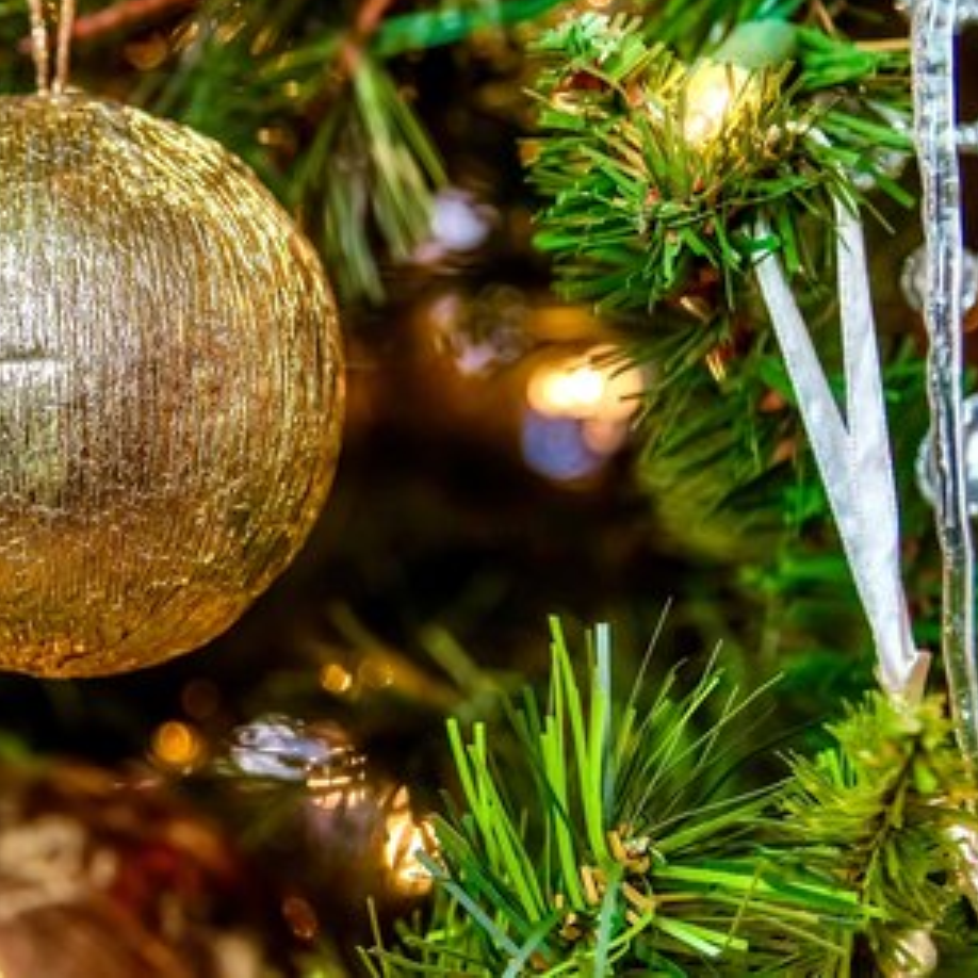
Using depth, how far is the silver ribbon at x=854, y=445 from the gold christmas ball ornament at x=52, y=388 (m)? A rough figure will do.
About 0.11 m

Give the depth of the gold christmas ball ornament at x=52, y=388 relative to the camera. Use m. A rough figure will do.
About 0.39 m

